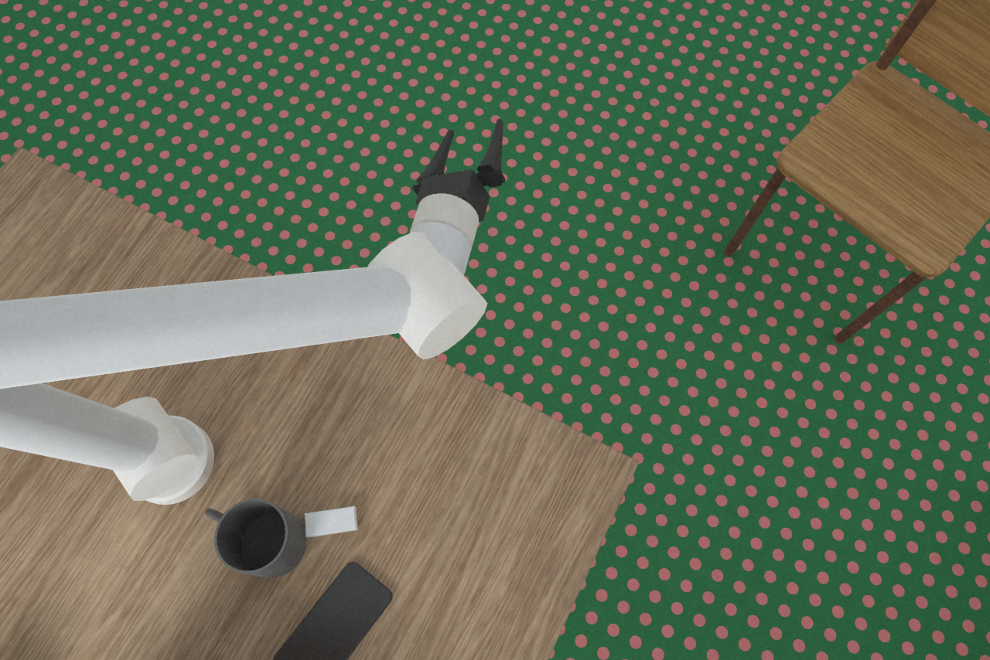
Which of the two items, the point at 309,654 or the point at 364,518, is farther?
the point at 364,518

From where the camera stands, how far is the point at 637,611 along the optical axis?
182.7cm

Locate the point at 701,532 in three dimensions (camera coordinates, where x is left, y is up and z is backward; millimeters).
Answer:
(-512, -505, -1895)

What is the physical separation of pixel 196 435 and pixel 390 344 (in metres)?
0.293

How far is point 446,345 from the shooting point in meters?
0.798

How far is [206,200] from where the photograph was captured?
7.261 feet

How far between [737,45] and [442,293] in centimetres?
208.3

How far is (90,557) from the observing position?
1.011 meters

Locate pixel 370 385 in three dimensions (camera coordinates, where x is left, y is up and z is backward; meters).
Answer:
(0.180, -0.080, -1.100)

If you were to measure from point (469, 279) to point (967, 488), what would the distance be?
1.403m

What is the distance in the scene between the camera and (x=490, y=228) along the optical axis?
2.192 m

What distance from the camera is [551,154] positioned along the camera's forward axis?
228.4cm

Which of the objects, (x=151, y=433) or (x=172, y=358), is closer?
(x=172, y=358)

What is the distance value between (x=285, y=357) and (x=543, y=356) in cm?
103.8

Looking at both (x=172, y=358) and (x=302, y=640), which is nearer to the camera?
(x=172, y=358)

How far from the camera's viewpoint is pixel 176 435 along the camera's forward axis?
0.965 m

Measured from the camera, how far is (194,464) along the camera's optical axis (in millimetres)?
988
